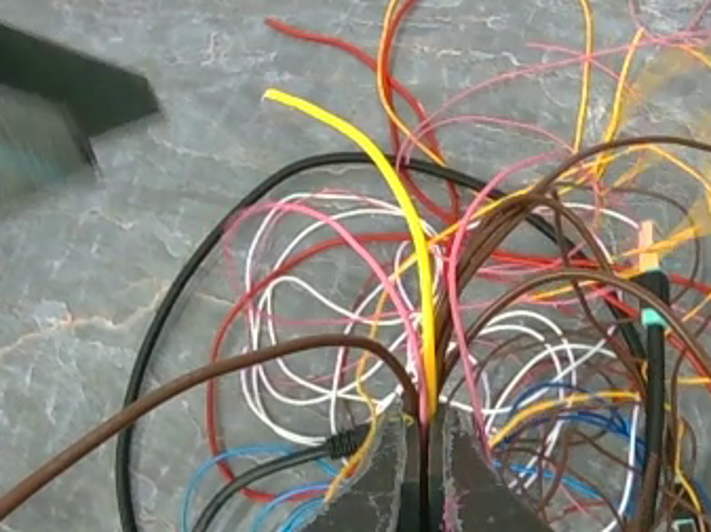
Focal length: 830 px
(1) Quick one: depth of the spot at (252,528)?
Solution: 41.5 centimeters.
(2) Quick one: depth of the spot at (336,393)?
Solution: 42.0 centimeters.
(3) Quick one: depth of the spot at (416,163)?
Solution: 44.6 centimeters.
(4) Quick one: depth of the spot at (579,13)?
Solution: 44.8 centimeters.
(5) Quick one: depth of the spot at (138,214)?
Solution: 51.0 centimeters.
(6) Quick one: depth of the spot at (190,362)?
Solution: 46.2 centimeters.
